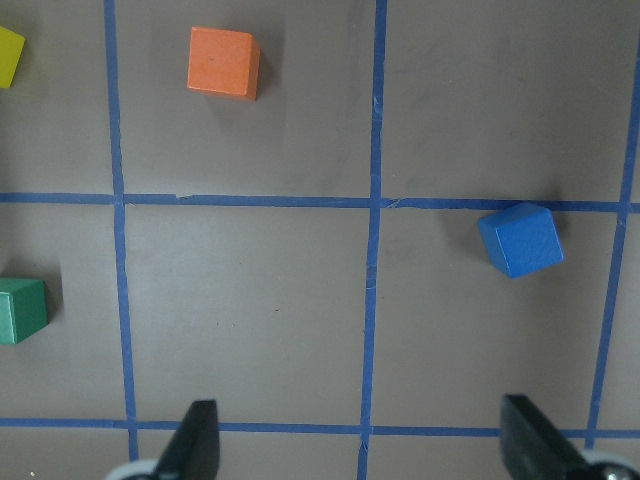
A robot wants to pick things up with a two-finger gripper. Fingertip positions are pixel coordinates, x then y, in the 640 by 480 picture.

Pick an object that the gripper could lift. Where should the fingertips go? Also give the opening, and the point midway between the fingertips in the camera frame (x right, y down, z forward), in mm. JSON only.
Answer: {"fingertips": [[505, 281], [528, 192]], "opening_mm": 84, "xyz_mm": [177, -2, 424]}

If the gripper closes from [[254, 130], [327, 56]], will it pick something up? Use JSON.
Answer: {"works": false, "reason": "misses"}

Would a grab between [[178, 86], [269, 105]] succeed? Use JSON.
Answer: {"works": true}

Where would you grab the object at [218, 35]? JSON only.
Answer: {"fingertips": [[187, 63], [268, 73]]}

